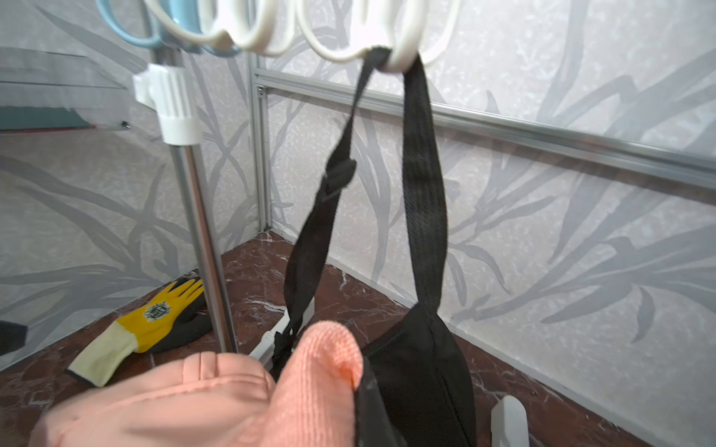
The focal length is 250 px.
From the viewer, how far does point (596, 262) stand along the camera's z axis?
39.7 cm

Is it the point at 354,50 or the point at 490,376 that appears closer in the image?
the point at 354,50

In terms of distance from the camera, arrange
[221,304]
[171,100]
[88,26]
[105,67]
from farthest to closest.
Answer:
[105,67], [88,26], [221,304], [171,100]

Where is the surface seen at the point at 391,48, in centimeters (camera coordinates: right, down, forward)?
(2.0, -7.9, 12.0)

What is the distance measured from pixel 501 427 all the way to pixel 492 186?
0.348 metres

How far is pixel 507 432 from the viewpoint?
35.2cm

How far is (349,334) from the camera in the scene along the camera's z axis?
0.079 metres

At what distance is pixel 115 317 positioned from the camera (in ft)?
1.540

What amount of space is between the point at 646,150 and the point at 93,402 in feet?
1.763

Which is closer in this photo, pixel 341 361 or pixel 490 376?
pixel 341 361

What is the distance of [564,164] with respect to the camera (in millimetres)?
377

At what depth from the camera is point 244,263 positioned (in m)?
0.628

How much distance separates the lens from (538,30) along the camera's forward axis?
34.3cm

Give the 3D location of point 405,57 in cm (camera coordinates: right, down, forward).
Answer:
(2.5, -7.1, 11.4)

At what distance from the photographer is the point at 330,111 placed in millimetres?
556

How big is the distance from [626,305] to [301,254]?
1.703 feet

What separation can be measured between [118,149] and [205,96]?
7.64 inches

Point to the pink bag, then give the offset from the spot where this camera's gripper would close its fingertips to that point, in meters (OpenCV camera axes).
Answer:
(155,406), offset (-0.091, 0.029, 0.022)
